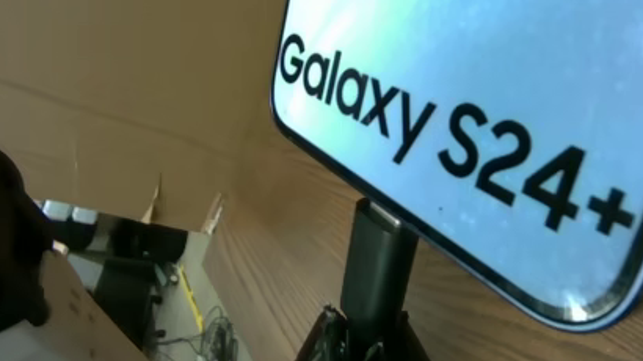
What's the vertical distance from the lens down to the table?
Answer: 31.2 centimeters
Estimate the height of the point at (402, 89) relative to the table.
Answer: 27.3 centimeters
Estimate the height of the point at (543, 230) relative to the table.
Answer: 26.7 centimeters
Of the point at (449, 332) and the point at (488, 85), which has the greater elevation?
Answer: the point at (488, 85)
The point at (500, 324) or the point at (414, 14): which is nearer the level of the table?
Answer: the point at (500, 324)
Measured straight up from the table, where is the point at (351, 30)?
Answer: 27.6 centimeters
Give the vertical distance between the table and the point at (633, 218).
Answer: 26.7 centimeters
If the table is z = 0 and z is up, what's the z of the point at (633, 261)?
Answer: 26.6 centimeters
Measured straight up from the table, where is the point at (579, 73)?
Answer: 27.1 centimeters
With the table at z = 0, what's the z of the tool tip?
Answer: 24.9 centimeters
